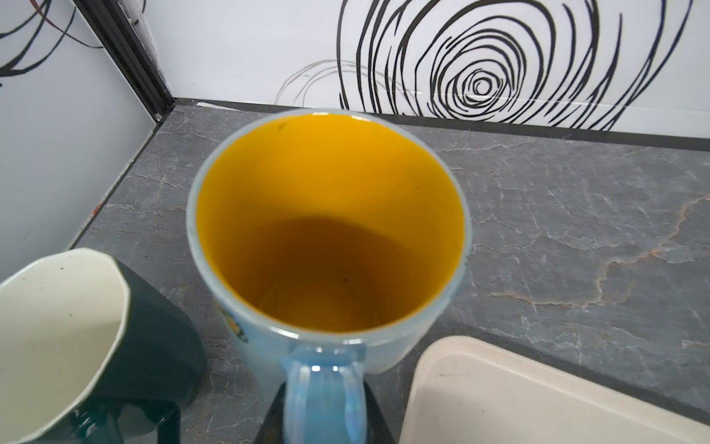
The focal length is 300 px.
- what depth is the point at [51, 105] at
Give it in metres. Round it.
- 0.30 metres.
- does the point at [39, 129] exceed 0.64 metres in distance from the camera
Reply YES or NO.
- NO.
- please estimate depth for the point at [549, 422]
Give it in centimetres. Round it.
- 20 centimetres.
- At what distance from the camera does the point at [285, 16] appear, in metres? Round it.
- 0.33 metres.
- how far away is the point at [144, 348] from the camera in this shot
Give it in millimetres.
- 137 millimetres.
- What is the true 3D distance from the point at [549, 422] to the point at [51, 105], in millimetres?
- 519 millimetres.
